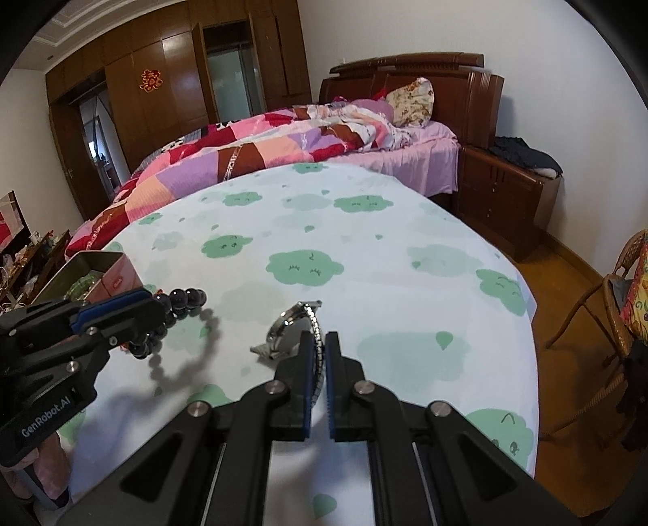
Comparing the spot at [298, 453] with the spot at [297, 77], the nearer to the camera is the spot at [298, 453].
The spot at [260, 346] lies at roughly 6.1 inches from the camera.
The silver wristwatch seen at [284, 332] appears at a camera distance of 5.2 inches.
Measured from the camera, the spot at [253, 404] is 2.7 inches away.
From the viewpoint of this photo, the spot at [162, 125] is 87.4 inches away.
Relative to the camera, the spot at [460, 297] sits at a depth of 6.3 inches.
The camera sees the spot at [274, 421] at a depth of 2.6 inches.
